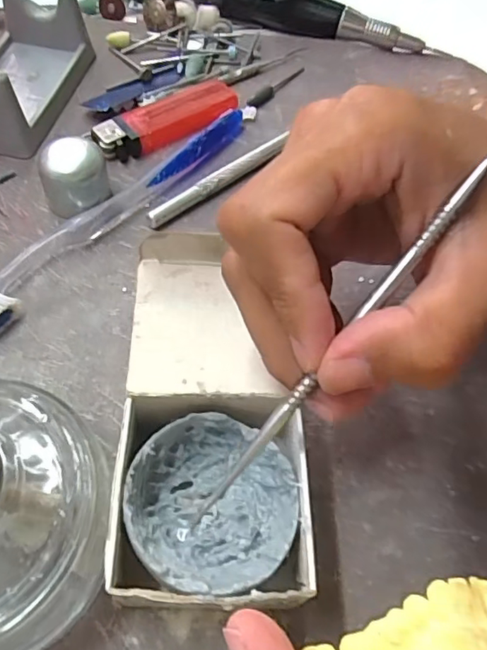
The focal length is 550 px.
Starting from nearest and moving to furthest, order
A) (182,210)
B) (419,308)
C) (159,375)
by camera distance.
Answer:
(419,308) < (159,375) < (182,210)

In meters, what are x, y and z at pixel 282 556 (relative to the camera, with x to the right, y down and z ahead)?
(0.010, 0.062, 0.155)

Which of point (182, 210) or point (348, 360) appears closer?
point (348, 360)

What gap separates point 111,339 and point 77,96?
15.8 cm

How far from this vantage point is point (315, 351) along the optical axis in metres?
0.143

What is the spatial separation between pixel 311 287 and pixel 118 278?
12.0 centimetres

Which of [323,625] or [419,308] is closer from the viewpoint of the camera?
[419,308]

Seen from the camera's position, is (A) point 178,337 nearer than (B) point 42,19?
Yes

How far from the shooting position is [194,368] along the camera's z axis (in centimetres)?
17.6

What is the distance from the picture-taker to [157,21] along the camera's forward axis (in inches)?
12.78

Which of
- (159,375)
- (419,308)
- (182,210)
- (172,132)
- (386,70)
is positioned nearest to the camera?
(419,308)

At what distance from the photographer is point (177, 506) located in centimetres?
17.8

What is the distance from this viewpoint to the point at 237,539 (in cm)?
16.6

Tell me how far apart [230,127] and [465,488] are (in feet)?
0.643

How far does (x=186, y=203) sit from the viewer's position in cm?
25.1

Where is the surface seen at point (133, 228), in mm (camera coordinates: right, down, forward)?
(-52, -45, 247)

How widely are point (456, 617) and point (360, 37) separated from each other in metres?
0.315

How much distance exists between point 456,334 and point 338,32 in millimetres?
269

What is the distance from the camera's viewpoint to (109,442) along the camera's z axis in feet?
0.643

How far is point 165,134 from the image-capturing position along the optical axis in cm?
27.4

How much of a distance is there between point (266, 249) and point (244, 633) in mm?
88

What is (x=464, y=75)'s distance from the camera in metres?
0.329

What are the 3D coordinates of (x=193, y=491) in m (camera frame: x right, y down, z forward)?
(-0.017, 0.052, 0.178)
